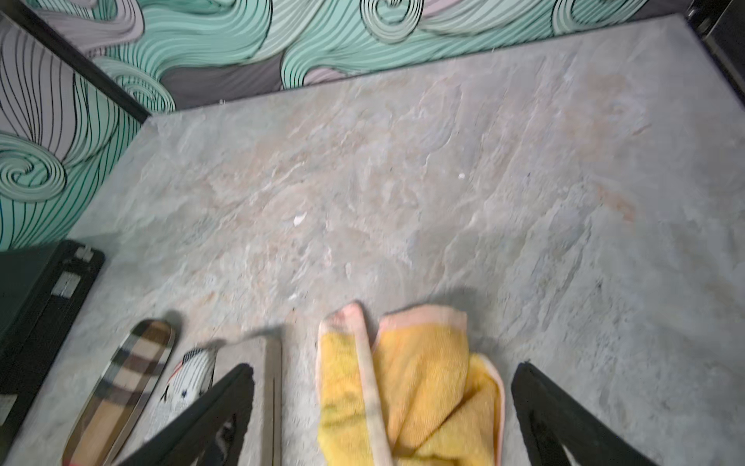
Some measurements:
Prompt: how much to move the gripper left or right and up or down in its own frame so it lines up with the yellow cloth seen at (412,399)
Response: right 25 mm, then down 142 mm

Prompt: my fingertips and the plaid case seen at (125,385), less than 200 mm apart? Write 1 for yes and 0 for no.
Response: 0

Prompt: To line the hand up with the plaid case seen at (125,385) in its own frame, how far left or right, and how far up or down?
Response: left 313 mm, then down 209 mm

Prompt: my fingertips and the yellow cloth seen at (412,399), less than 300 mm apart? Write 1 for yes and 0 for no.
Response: 1

